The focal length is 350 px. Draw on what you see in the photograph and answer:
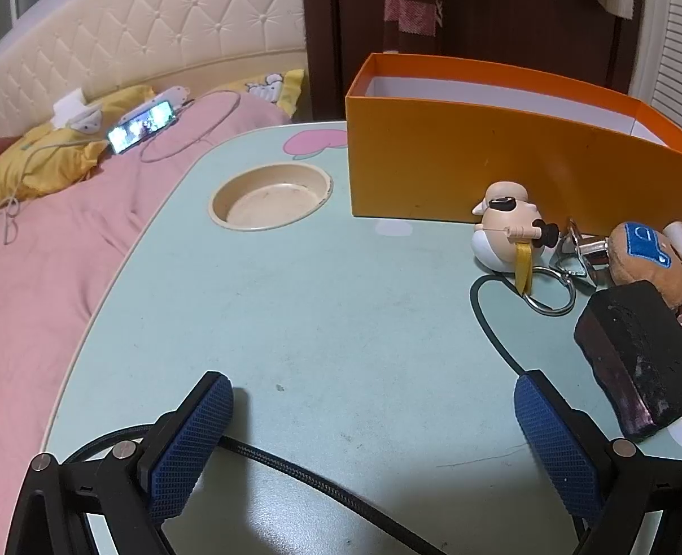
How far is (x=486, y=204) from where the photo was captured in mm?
150

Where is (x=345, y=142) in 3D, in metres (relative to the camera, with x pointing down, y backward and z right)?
(-0.106, -0.258, 0.002)

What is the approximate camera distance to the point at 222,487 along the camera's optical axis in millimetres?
92

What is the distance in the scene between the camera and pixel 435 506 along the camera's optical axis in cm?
8.4

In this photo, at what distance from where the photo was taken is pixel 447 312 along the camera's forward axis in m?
0.135

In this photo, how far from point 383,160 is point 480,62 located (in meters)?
0.142

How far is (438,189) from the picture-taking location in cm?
16.4

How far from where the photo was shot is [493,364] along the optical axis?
4.57 inches

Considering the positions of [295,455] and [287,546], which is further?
[295,455]

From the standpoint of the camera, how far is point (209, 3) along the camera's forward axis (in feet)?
1.837

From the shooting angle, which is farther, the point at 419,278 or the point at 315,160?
the point at 315,160

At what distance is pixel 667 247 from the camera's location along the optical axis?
106 millimetres

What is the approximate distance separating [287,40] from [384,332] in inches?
29.48

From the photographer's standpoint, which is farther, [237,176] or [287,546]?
[237,176]

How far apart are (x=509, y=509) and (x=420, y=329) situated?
0.247ft

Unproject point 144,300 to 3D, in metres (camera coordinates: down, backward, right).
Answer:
(0.011, -0.154, -0.099)

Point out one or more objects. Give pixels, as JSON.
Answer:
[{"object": "black braided cable", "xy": [352, 499]}]

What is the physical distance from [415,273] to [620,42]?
35.07 inches
